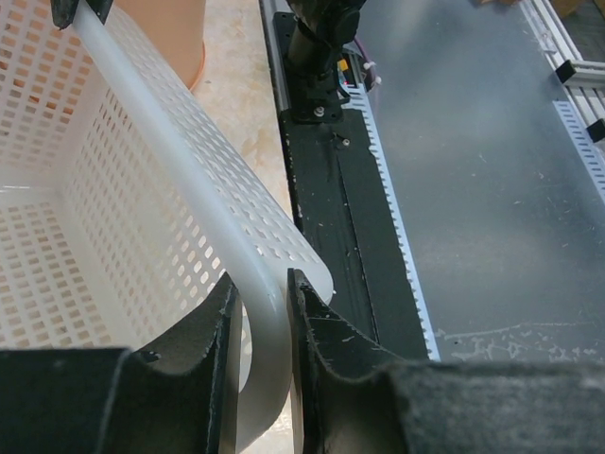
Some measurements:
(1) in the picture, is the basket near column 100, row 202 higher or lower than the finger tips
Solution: higher
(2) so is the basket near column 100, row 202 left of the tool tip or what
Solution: yes
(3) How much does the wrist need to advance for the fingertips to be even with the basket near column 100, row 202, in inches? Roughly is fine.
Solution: 5 inches
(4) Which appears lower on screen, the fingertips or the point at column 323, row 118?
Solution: the fingertips
